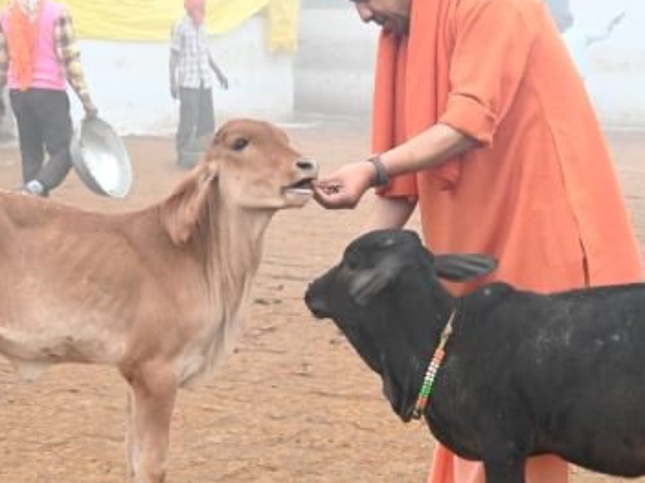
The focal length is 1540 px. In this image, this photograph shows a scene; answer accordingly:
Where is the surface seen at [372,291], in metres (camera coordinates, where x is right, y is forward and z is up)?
(0.14, 4.22, -0.14)

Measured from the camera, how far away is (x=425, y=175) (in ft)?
15.0

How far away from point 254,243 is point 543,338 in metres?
0.99

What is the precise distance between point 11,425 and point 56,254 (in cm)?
188

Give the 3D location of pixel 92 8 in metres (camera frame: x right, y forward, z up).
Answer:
(-3.02, 20.38, 3.07)

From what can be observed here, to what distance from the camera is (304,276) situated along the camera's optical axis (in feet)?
32.8

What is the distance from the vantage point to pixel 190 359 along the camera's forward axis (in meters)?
4.57

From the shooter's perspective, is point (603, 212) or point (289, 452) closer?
point (603, 212)

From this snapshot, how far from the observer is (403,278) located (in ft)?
14.4

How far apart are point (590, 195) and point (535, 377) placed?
0.66 m

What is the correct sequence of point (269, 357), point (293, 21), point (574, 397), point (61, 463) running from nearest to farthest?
point (574, 397), point (61, 463), point (269, 357), point (293, 21)

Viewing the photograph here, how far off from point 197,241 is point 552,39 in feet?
3.96

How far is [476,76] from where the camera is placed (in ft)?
14.0

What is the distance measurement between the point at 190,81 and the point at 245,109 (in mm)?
6564

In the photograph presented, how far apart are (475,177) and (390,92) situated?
0.39m

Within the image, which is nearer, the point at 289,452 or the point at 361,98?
the point at 289,452

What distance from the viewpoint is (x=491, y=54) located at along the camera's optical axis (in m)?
4.30

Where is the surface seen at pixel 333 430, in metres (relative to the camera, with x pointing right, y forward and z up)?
(0.04, 6.21, -0.76)

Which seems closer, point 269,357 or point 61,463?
point 61,463

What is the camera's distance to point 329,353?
25.3ft

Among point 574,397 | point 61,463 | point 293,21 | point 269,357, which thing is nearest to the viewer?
point 574,397

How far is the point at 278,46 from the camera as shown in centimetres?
2486

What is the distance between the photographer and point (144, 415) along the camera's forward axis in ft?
14.6
